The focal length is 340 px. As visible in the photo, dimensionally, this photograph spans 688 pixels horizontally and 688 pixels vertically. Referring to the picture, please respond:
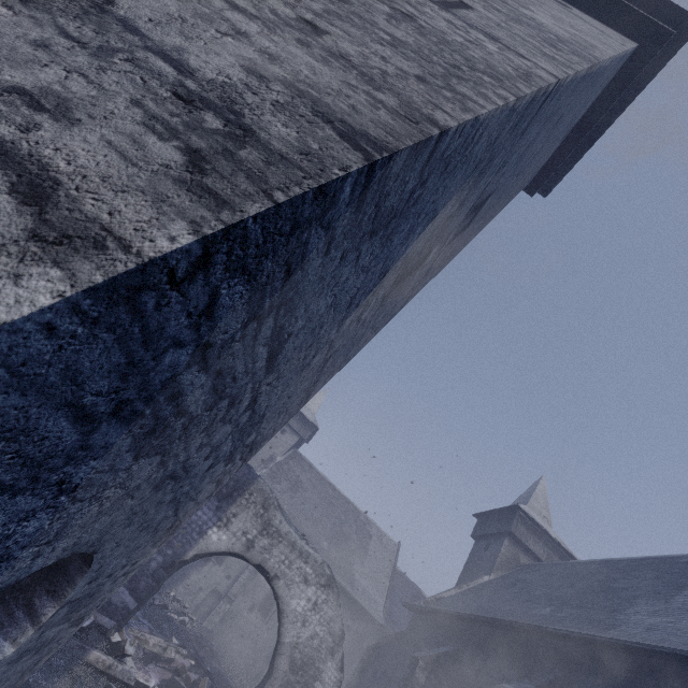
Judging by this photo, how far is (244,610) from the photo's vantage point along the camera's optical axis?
21.5 m

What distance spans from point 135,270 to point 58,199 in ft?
0.85

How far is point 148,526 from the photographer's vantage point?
234 centimetres

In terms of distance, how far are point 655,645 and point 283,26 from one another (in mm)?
12220

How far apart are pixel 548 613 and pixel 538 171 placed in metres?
13.8

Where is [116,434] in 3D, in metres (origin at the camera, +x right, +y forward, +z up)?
(-0.78, 1.17, -0.31)

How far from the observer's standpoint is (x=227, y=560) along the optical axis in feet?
74.1

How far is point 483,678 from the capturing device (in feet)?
36.2

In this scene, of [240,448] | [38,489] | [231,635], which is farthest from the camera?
[231,635]

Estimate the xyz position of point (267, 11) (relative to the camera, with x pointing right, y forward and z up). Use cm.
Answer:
(-41, 184, 178)

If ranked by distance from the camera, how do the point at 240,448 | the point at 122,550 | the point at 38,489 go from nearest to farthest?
1. the point at 38,489
2. the point at 122,550
3. the point at 240,448

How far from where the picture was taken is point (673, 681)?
23.5 ft

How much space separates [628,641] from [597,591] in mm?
5056

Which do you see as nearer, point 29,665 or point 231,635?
point 29,665

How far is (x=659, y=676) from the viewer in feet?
24.3

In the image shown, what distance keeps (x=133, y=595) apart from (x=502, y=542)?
19.8 m

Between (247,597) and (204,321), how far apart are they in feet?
88.3

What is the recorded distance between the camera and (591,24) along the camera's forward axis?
21.6ft

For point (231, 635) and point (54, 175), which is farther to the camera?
point (231, 635)

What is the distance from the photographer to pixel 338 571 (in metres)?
24.2

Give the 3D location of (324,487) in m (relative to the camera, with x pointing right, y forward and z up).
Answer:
(-1.75, 30.30, -12.64)

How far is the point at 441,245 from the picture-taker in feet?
14.1

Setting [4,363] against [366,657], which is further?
[366,657]
